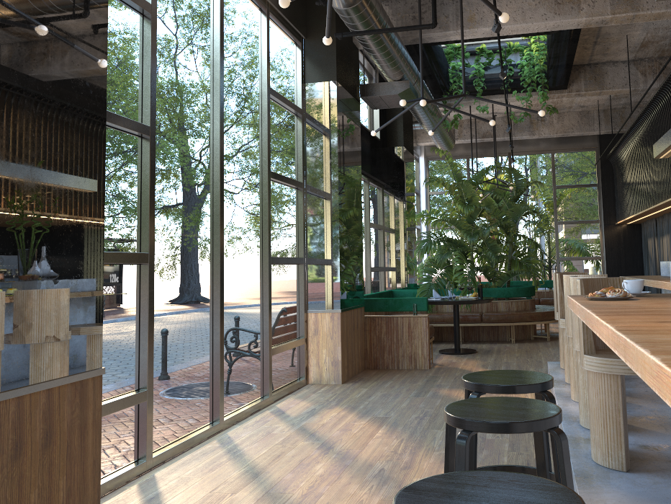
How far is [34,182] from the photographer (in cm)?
273

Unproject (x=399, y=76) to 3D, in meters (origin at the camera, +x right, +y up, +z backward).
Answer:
(0.77, 2.12, -7.60)

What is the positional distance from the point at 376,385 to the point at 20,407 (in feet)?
14.6

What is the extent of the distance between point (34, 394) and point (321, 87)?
5011 mm

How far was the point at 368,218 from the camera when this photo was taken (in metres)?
9.88

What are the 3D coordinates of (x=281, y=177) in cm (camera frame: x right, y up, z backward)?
(-53, 75, -639)

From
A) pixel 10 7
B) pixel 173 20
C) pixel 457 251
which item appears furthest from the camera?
pixel 457 251

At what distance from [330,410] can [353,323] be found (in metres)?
1.84

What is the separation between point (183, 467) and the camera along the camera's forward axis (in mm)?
4197

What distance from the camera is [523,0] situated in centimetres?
709

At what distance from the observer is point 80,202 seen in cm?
299

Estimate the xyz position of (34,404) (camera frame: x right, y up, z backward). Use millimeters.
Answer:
(-1194, -605, -2729)

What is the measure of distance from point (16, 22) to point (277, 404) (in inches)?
163

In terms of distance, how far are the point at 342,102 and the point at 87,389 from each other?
488 centimetres

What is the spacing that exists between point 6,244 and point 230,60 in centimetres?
331

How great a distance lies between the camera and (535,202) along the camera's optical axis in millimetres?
14201

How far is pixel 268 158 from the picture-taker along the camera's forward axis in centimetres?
608

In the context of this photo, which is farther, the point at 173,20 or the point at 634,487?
the point at 173,20

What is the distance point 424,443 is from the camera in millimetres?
4446

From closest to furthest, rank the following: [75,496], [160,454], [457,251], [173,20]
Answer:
[75,496], [160,454], [173,20], [457,251]

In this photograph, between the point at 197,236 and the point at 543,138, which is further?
the point at 543,138

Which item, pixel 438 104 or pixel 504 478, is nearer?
pixel 504 478

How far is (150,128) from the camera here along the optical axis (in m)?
4.20
